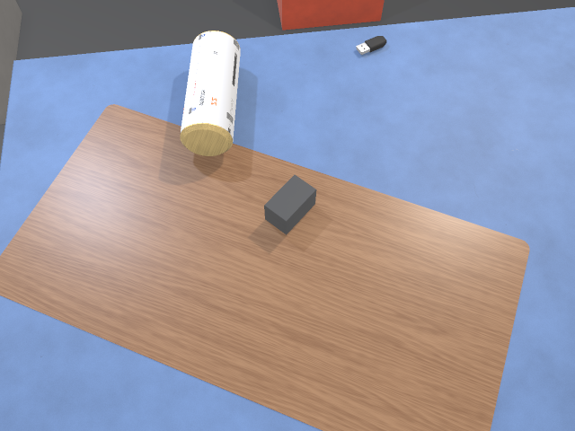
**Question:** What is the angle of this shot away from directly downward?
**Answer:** approx. 29°

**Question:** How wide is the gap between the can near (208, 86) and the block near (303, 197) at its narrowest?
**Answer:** approx. 7 centimetres

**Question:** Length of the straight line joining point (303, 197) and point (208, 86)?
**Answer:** approx. 15 centimetres

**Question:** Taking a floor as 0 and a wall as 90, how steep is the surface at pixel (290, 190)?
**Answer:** approx. 0°

